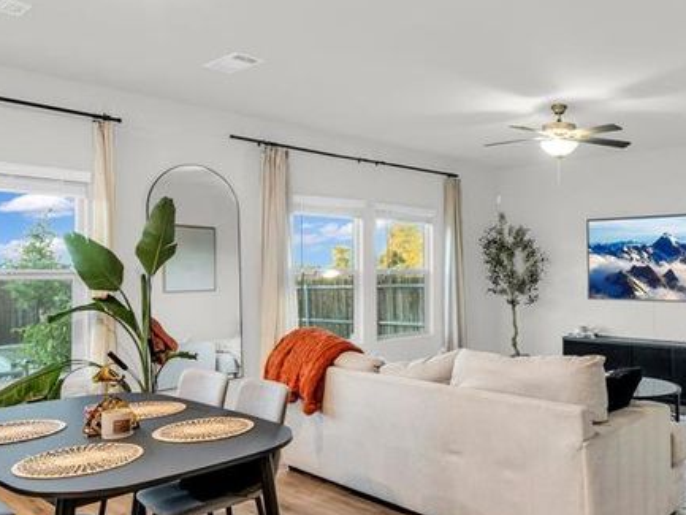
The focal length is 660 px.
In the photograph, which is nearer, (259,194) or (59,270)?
(59,270)

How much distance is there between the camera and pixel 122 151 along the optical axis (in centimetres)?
542

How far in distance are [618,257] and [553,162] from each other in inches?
56.4

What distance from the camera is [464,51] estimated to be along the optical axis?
414 cm

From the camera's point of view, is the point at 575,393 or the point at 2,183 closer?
the point at 575,393

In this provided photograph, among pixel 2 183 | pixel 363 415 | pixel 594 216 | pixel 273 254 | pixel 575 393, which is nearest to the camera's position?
pixel 575 393

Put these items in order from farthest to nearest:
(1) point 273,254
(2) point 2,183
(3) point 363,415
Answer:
1. (1) point 273,254
2. (2) point 2,183
3. (3) point 363,415

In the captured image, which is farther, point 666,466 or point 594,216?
point 594,216

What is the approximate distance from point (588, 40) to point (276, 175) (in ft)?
10.3

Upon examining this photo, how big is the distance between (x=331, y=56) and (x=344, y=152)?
92.9 inches

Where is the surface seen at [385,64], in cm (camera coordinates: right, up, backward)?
(32, 128, -448)

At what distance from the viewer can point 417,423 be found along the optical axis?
11.2 feet

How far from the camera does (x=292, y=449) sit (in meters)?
4.49

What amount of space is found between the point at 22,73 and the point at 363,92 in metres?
2.24

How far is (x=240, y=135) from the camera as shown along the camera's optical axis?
602 centimetres

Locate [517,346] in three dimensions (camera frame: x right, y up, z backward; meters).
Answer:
(2.11, -1.07, -7.65)

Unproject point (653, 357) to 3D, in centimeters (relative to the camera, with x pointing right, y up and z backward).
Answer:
(318, -102, -620)

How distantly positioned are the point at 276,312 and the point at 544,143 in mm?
2709

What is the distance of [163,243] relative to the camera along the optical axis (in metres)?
3.74

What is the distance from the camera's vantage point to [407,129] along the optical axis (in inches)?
249

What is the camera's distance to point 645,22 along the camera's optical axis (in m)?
3.46

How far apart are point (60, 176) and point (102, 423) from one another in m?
2.85

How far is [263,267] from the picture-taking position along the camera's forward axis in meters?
5.98
